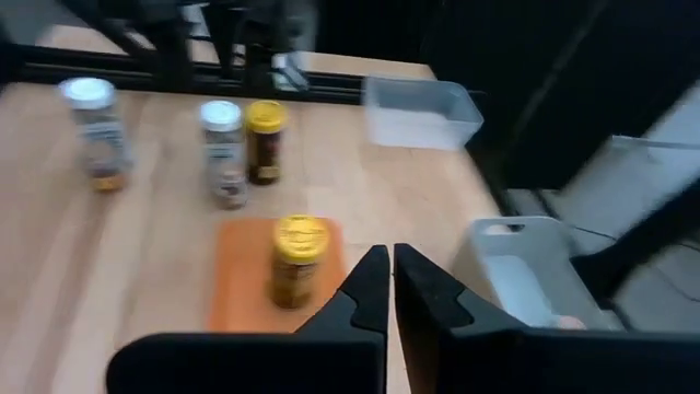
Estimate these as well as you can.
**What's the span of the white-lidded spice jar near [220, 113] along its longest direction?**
13.1 centimetres

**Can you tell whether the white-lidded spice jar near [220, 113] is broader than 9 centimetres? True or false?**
false

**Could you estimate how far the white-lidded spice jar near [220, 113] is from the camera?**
40.8 centimetres

